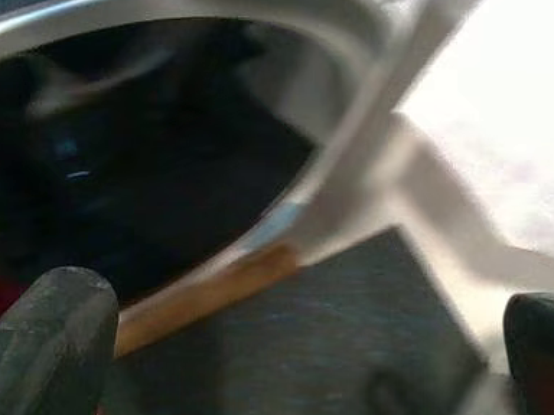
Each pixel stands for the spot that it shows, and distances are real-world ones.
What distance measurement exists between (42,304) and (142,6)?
0.191 meters

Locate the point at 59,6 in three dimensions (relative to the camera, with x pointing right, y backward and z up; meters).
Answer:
(-0.081, -0.220, 0.075)

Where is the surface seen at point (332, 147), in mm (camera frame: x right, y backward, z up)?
(51, -550, 55)

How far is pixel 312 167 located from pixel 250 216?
0.335 feet

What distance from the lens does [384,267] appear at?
783 millimetres

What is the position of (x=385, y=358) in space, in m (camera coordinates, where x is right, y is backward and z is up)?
(0.136, -0.723, -0.189)

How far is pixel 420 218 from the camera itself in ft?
2.559

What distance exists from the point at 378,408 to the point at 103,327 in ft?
2.118

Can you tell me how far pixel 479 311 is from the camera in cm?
76.6

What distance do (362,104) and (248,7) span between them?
0.159 m

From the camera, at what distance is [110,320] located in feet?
0.305

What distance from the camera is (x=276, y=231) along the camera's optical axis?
0.786 metres

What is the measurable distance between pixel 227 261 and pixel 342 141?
10.79 inches

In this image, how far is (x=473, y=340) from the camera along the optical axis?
759 mm

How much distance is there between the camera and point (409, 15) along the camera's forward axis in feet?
1.299

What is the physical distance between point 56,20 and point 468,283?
0.653m

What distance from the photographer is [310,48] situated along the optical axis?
40.2 cm

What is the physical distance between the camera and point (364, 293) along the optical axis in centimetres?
76.5
